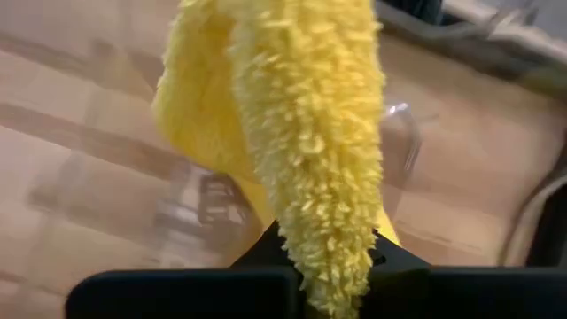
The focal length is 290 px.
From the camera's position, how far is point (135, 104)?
183mm

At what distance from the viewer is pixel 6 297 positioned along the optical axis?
17.8 centimetres

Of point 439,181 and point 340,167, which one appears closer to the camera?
point 340,167

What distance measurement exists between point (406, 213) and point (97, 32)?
23.4cm

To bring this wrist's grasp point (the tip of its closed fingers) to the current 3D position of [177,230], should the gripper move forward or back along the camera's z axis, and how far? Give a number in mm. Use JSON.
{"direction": "forward", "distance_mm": 77}

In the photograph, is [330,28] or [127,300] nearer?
[127,300]

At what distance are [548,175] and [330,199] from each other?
230 mm

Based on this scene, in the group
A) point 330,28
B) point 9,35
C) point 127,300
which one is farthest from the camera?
point 9,35

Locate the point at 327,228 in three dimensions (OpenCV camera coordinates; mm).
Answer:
(8, 14, 60)

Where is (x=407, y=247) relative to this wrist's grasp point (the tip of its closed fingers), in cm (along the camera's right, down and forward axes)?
(7.1, 4.2, 8.9)

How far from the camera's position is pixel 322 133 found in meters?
0.061

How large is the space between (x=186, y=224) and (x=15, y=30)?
0.160 m

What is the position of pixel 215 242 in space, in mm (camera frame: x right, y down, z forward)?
(-48, 53, 188)

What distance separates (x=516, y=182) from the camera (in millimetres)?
204

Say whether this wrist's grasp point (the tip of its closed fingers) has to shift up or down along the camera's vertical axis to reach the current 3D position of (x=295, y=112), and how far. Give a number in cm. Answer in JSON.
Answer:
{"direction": "up", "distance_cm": 2.9}

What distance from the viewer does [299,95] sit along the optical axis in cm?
6.0

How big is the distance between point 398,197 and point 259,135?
15.8 cm

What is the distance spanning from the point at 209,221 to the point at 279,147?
0.141m

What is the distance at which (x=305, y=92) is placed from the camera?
0.060 m

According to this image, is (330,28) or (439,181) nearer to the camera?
(330,28)

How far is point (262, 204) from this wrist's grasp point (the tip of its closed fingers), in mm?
77

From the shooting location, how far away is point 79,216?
0.181m

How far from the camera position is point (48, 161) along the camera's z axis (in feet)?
0.588

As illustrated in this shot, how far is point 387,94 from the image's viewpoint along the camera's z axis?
7.70 inches

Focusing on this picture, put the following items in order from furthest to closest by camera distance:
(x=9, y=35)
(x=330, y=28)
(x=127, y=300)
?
(x=9, y=35) > (x=330, y=28) > (x=127, y=300)

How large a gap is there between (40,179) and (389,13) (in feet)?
0.813

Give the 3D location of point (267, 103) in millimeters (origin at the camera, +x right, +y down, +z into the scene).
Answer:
(-4, -12, 63)
